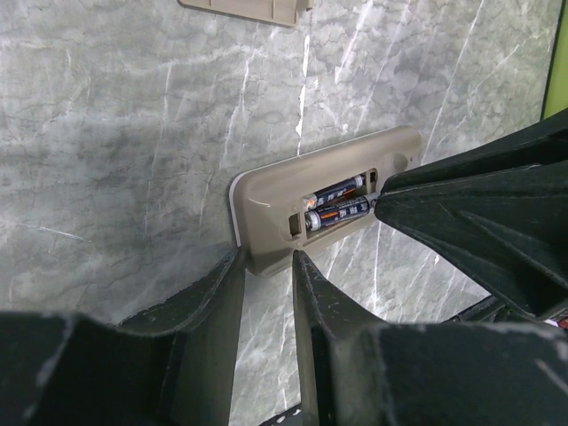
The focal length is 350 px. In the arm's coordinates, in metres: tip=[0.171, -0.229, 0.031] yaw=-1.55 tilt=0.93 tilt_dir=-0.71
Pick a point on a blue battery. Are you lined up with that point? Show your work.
Blue battery: pixel (343, 188)
Going straight down, the gripper lands at: (266, 255)
Gap right in the image ≈ 0.045 m
Gap up in the image ≈ 0.025 m
Image right, in the arm's axes = (cos(yaw), sin(yaw)) = (cos(-1.55), sin(-1.55)) = (0.021, -1.000)
Image up, in the arm's axes = (-sin(yaw), cos(yaw)) = (1.000, 0.021)
Move = gap right × image right + gap up × image up = 0.045 × (0.021, -1.000) + 0.025 × (1.000, 0.021) = (0.026, -0.044) m
Goal = tip + move = (0.171, -0.229) + (0.026, -0.044) = (0.197, -0.273) m
Distance to move = √(0.026² + (-0.044)²) = 0.051 m
Lined up (within 0.02 m)? 0.051 ≥ 0.02, so no
